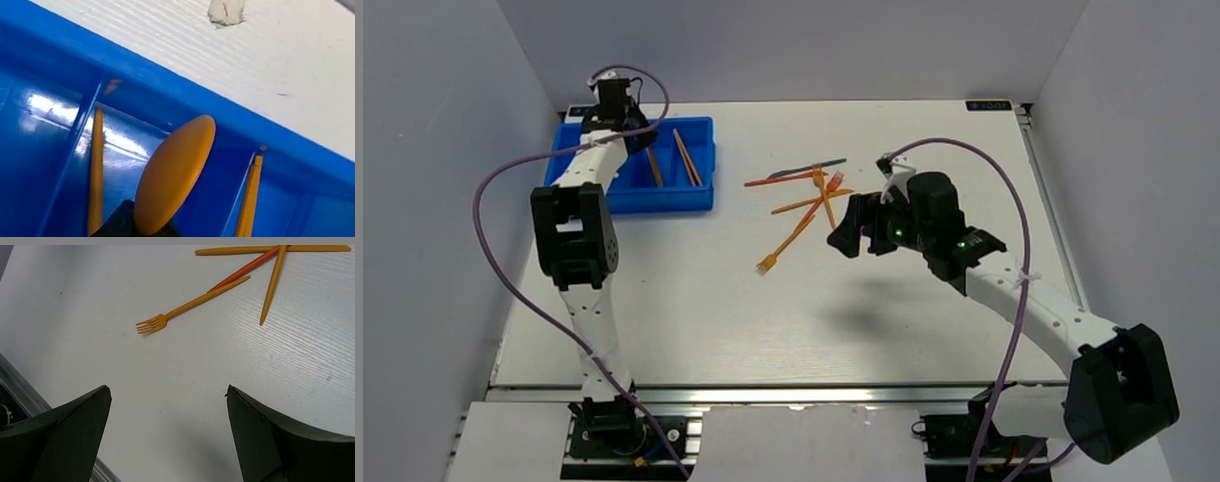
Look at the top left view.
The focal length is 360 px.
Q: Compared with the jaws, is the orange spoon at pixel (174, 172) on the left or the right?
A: right
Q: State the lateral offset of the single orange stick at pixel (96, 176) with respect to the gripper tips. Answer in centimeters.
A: 3.1 to the left
